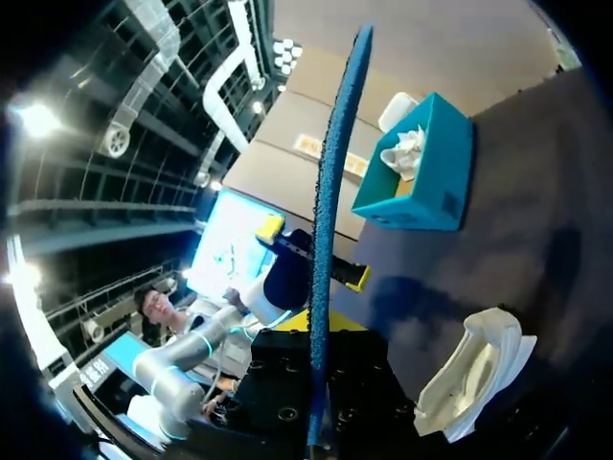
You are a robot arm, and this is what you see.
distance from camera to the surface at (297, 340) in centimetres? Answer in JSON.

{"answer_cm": 7.7}

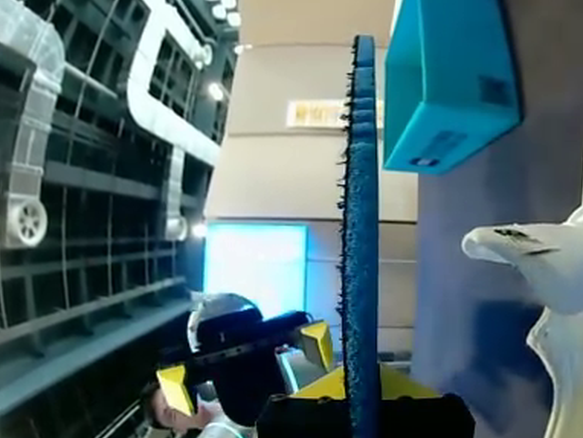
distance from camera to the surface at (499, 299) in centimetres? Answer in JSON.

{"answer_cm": 38.1}

